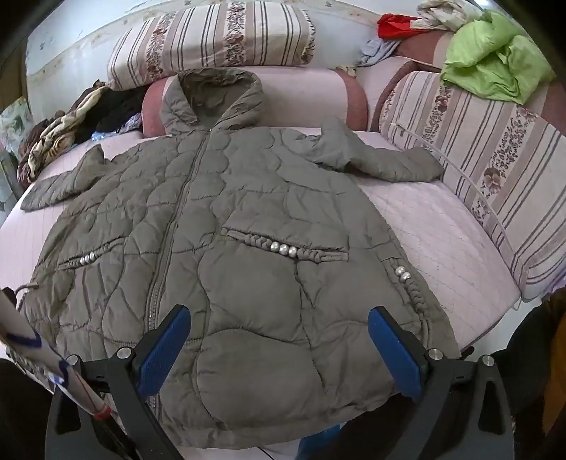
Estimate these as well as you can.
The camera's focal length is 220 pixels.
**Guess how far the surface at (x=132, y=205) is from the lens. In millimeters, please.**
264

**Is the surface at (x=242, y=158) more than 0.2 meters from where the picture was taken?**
yep

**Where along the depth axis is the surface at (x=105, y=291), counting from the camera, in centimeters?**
16

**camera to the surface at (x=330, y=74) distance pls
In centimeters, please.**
61

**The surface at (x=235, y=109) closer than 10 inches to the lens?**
nope

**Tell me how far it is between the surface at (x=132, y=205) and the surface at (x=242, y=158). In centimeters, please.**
22

